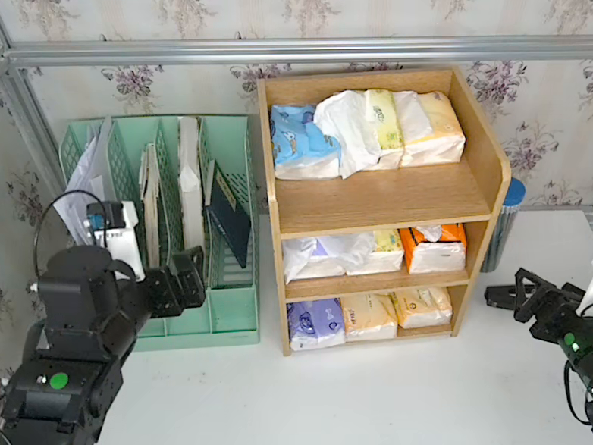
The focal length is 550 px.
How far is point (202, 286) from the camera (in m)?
0.653
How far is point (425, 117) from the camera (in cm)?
83.1
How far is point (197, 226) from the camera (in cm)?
97.8
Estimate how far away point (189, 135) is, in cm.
97.1
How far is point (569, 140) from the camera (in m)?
1.148
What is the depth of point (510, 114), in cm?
109.8
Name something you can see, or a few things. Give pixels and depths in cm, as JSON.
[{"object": "blue tissue pack", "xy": [302, 151], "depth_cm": 79.2}, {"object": "yellow-green tissue pack", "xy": [366, 125], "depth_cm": 81.7}, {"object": "orange-yellow tissue pack", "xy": [431, 131], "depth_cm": 81.2}, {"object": "white yellow tissue pack", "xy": [374, 251], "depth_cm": 86.5}, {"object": "white purple tissue pack", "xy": [305, 257], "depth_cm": 84.7}, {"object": "dark blue booklet", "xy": [226, 208], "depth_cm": 110.3}]
